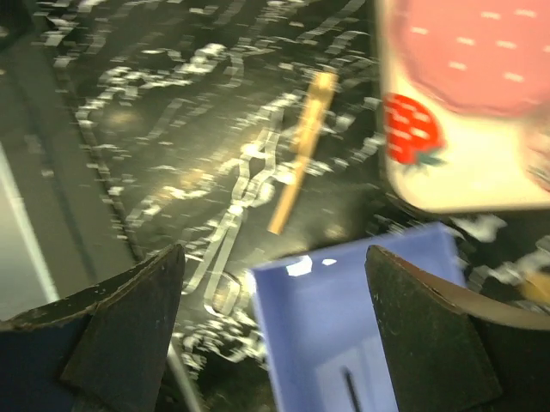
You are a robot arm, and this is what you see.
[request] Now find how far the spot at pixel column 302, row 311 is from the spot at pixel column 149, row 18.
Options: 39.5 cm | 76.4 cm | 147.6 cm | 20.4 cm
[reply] 39.5 cm
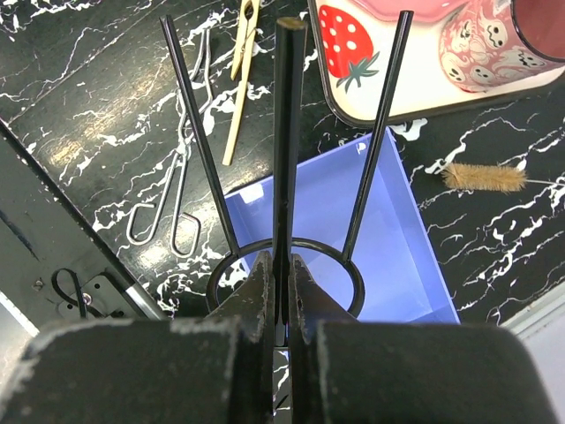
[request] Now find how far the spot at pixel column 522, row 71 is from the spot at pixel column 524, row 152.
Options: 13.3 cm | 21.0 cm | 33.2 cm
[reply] 13.3 cm
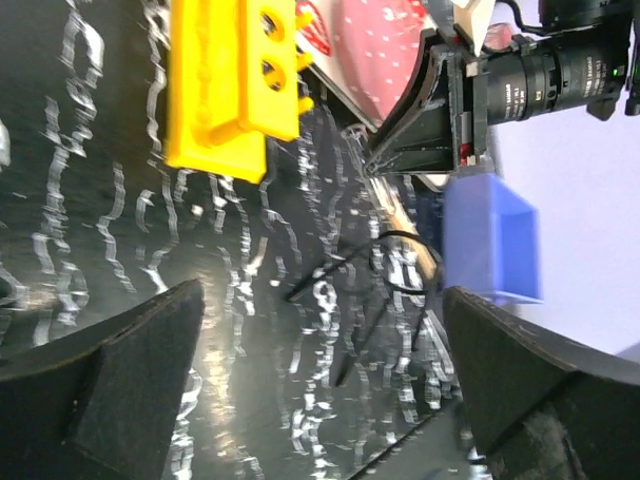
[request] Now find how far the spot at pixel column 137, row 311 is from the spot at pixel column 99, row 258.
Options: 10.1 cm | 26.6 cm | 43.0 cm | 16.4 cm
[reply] 16.4 cm
